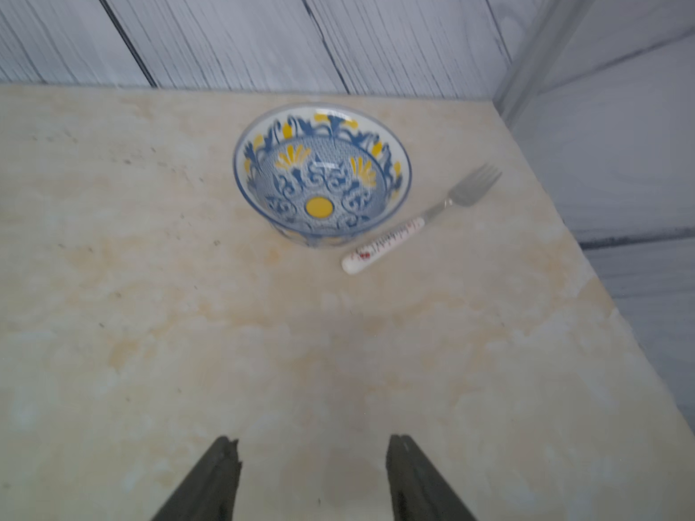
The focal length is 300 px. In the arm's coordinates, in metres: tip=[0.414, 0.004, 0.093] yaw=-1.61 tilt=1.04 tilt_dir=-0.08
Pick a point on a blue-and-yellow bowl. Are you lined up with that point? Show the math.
Blue-and-yellow bowl: pixel (321, 173)
Spot straight below the gripper: (306, 453)
Error right in the picture ~ 0.007 m
Error up in the picture ~ 0.175 m
Picture right, in the arm's axes = (cos(yaw), sin(yaw)) = (cos(-1.61), sin(-1.61)) = (-0.039, -0.999)
Picture up, in the arm's axes = (-sin(yaw), cos(yaw)) = (0.999, -0.039)
Move = error right * picture right + error up * picture up = 0.007 * (-0.039, -0.999) + 0.175 * (0.999, -0.039) = (0.175, -0.014) m
Target = tip + move = (0.414, 0.004) + (0.175, -0.014) = (0.589, -0.010) m
Distance to move = sqrt(0.175**2 + (-0.014)**2) = 0.176 m
Lined up (within 0.02 m)? 0.176 >= 0.02, so no
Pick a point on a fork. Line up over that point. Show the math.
Fork: pixel (426, 220)
Spot straight below the gripper: (306, 453)
Error right in the picture ~ 0.095 m
Error up in the picture ~ 0.155 m
Picture right, in the arm's axes = (cos(yaw), sin(yaw)) = (cos(-1.61), sin(-1.61)) = (-0.039, -0.999)
Picture up, in the arm's axes = (-sin(yaw), cos(yaw)) = (0.999, -0.039)
Move = error right * picture right + error up * picture up = 0.095 * (-0.039, -0.999) + 0.155 * (0.999, -0.039) = (0.151, -0.101) m
Target = tip + move = (0.414, 0.004) + (0.151, -0.101) = (0.565, -0.097) m
Distance to move = sqrt(0.151**2 + (-0.101)**2) = 0.182 m
Lined up already (within 0.02 m)? 0.182 >= 0.02, so no
